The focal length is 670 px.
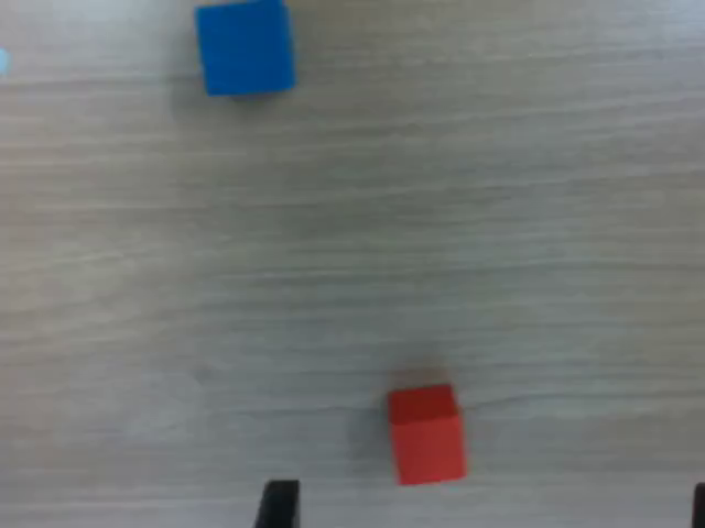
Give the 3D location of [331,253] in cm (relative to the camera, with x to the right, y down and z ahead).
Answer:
(-0.7, -0.5, 24.5)

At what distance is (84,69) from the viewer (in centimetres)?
22.5

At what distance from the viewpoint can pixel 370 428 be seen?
26.5 centimetres

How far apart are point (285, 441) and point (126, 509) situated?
0.072 meters

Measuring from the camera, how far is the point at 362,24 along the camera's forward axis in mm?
222

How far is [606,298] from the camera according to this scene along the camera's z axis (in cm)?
25.1

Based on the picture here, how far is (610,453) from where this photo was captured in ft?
0.887

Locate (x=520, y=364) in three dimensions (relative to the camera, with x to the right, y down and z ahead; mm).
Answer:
(65, 38, 258)

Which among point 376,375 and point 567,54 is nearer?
point 567,54

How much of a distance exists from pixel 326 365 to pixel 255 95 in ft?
0.338

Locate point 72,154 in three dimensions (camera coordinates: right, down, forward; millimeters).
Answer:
(-96, -38, 233)

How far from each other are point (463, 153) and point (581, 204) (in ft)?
0.152

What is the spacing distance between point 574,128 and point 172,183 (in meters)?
0.140

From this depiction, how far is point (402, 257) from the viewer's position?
9.67 inches

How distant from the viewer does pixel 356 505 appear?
275 mm

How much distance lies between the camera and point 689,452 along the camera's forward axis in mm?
271

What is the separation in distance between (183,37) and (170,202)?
5.6 cm

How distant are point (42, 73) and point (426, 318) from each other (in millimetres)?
157

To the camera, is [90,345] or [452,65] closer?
[452,65]

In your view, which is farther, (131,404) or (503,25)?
(131,404)

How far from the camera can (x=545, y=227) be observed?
0.797 feet
